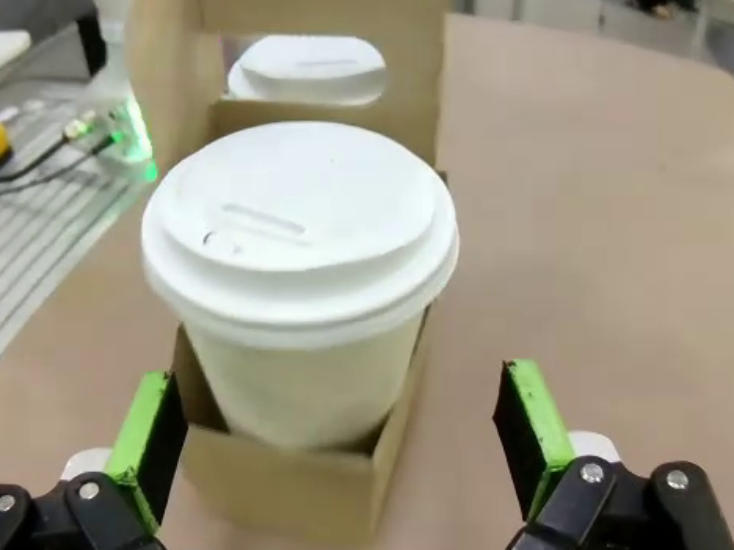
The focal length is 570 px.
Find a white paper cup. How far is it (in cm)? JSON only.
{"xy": [300, 240], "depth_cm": 13.4}
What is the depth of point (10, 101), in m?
0.935
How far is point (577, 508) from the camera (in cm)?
7.9
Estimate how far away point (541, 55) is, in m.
0.627
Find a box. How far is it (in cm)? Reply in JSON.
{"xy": [325, 495], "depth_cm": 20.1}
